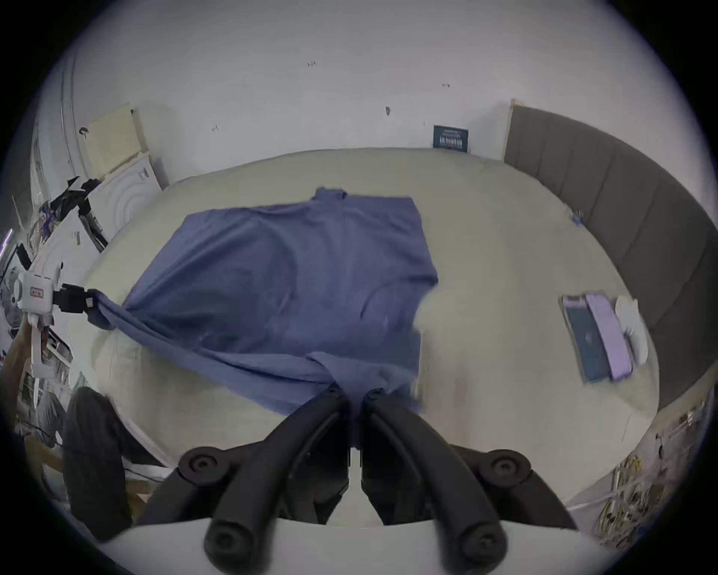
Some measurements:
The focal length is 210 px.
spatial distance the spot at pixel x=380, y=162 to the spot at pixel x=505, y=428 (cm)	77.2
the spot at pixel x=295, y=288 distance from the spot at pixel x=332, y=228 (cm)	14.0
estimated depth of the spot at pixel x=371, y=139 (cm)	87.8
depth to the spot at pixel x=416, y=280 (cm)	29.3
